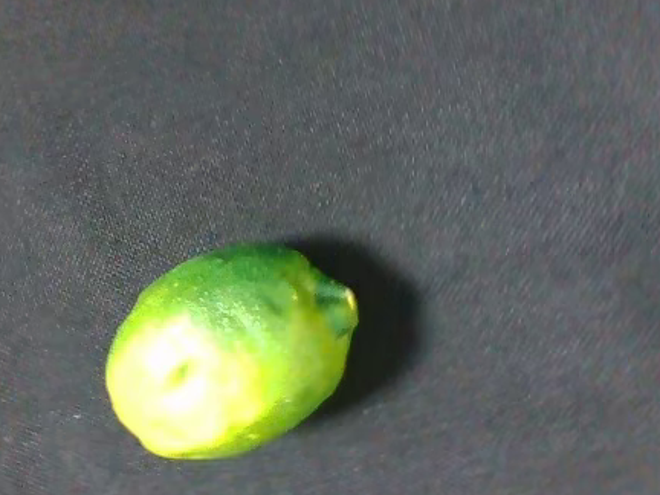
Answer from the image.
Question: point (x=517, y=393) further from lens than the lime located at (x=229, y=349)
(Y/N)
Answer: Y

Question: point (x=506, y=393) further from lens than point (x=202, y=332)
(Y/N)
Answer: Y

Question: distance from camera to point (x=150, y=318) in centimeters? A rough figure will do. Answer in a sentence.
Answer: Judging by eye, point (x=150, y=318) is 28 cm from the camera.

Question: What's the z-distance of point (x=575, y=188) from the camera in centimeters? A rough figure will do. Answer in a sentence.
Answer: The distance from the camera to point (x=575, y=188) is 31 cm.

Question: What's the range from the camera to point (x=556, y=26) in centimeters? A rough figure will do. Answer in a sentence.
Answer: Seen from the camera, point (x=556, y=26) lies at a depth of 30 cm.

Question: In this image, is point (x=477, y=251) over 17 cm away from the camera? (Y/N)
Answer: Y

